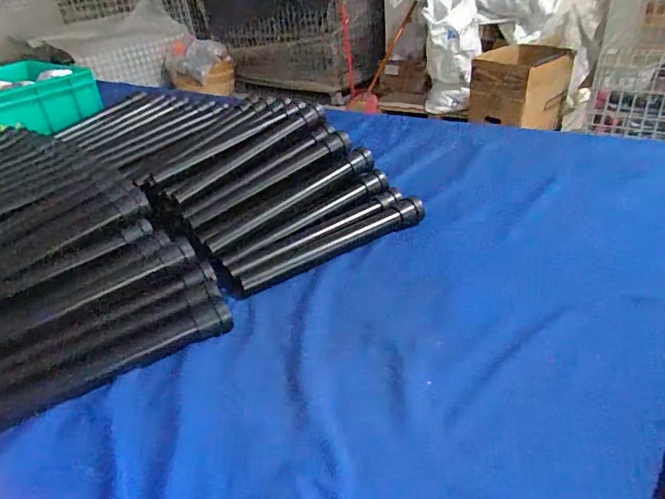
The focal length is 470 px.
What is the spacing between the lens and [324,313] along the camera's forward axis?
18.79 inches

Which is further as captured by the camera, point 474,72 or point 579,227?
point 474,72

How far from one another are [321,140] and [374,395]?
384 mm

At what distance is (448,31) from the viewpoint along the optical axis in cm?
230.3

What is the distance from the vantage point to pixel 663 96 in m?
1.778

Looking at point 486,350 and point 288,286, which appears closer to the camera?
point 486,350

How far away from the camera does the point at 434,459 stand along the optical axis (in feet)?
1.099

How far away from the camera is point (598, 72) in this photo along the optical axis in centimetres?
186.7

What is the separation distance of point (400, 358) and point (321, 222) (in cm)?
22.1

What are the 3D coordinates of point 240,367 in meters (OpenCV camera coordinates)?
(-0.083, 0.107, 0.425)

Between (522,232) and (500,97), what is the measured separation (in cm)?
170.1

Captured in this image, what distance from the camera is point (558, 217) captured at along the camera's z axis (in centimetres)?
58.5

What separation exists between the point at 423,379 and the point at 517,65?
6.124 feet

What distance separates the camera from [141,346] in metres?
0.437

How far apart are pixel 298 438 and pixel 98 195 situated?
39.9 centimetres

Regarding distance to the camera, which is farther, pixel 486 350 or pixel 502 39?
pixel 502 39

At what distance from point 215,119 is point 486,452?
2.101ft

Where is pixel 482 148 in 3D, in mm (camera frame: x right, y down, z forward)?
(248, -168, 782)

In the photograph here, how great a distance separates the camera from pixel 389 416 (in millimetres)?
368

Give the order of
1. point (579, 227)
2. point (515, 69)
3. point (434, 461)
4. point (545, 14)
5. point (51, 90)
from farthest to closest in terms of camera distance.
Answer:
point (545, 14), point (515, 69), point (51, 90), point (579, 227), point (434, 461)

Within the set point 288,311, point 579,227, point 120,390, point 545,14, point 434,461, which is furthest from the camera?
point 545,14

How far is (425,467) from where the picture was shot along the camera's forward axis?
1.084 feet

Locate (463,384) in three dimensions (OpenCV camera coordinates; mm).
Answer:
(108, 111, 387)
